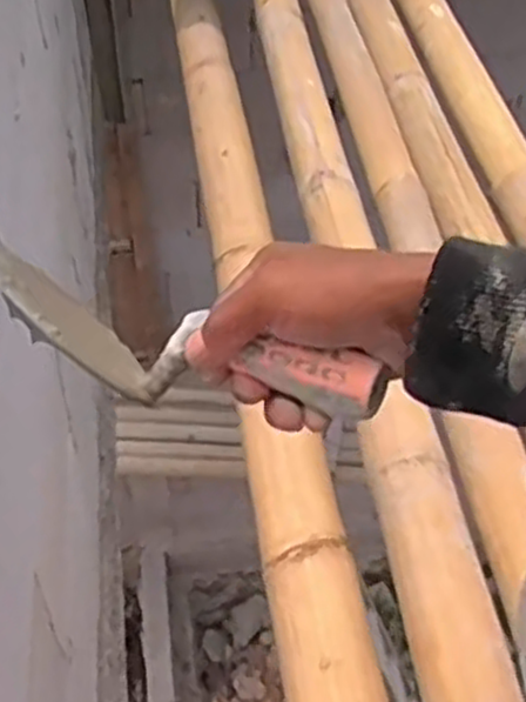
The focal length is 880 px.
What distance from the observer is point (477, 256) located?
37.0 cm

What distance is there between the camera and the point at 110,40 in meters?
2.410

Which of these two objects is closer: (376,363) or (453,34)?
(376,363)

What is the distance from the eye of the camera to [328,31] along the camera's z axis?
1.278m

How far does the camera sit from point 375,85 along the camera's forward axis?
3.812ft

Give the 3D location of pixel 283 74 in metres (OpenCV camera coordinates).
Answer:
(0.029, -0.382, 1.188)

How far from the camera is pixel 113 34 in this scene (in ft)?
7.865

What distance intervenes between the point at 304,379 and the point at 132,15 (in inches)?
88.08

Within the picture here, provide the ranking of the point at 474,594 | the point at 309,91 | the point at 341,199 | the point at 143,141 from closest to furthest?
the point at 474,594 → the point at 341,199 → the point at 309,91 → the point at 143,141

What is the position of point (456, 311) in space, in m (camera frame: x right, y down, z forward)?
(0.080, -0.017, 0.365)

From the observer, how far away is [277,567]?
817mm

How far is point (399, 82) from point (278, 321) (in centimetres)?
84.8

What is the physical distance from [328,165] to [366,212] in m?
0.077

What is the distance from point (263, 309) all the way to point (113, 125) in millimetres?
2327

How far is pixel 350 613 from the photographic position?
0.779 meters

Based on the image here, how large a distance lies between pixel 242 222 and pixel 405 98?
26.8cm

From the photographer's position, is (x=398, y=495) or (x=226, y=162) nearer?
(x=398, y=495)

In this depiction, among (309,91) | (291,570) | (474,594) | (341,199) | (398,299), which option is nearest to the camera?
(398,299)

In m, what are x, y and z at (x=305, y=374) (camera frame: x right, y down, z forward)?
(0.020, 0.011, 0.406)

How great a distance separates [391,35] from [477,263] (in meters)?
0.950

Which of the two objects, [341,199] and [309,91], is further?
[309,91]

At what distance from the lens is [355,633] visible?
0.767 m

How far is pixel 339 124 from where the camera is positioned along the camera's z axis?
3.715ft
